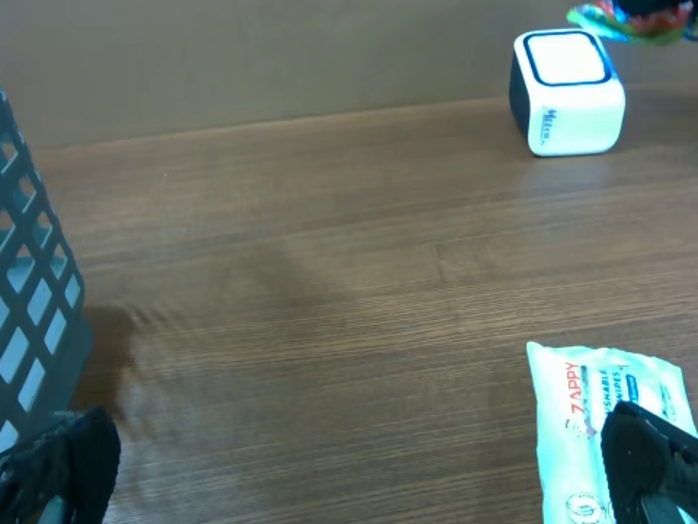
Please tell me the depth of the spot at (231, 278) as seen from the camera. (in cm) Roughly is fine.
The spot at (231, 278) sits about 36 cm away.

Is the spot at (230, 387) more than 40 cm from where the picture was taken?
no

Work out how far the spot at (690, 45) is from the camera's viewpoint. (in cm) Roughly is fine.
56 cm, roughly.

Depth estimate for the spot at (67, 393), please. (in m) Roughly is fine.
Roughly 0.28 m from the viewpoint.

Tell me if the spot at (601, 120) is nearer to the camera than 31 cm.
no

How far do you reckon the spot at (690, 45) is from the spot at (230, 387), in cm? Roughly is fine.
approx 66 cm

